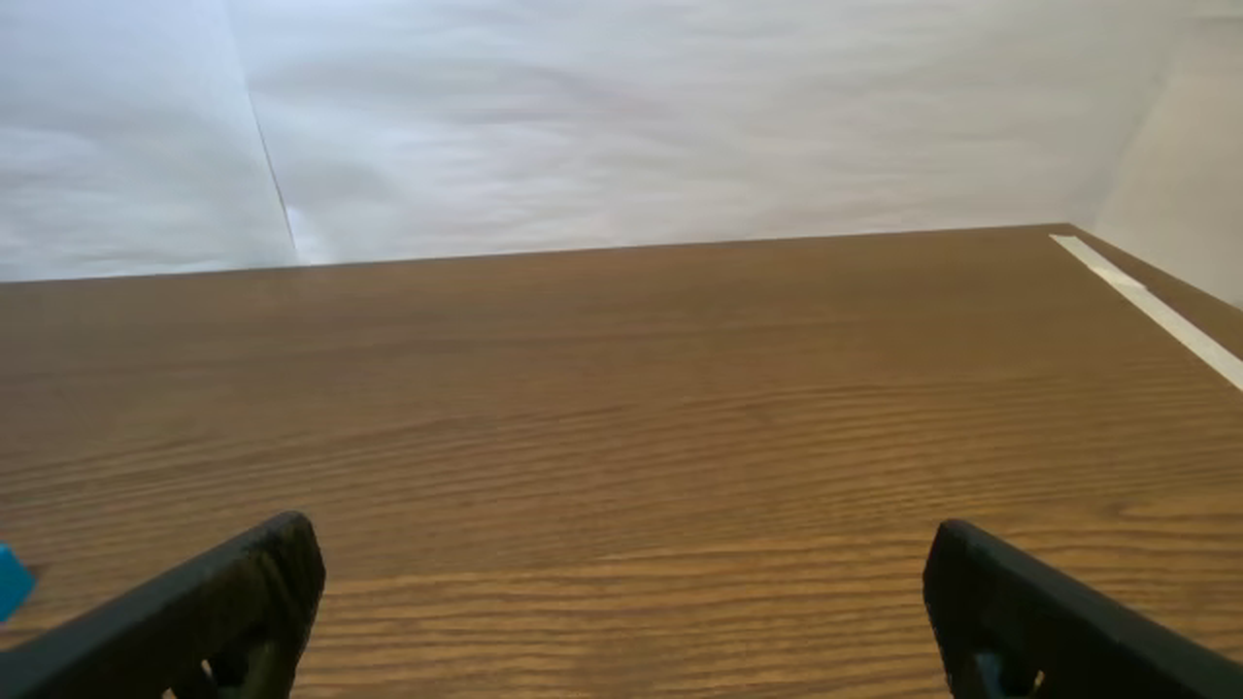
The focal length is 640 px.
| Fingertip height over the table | 17.3 cm |
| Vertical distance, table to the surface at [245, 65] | 17.7 cm |
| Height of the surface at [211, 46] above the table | 19.2 cm |
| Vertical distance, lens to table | 25.3 cm |
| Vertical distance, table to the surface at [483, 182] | 7.1 cm |
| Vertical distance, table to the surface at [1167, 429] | 0.0 cm |
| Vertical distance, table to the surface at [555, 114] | 12.8 cm |
